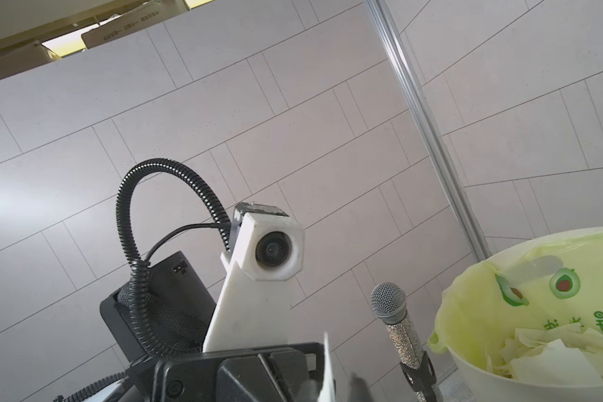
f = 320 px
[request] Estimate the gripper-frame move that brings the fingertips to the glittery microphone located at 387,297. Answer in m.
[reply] 0.070 meters to the right; 0.207 meters down; 0.281 meters forward.
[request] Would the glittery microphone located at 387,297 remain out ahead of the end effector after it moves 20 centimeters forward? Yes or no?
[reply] Yes
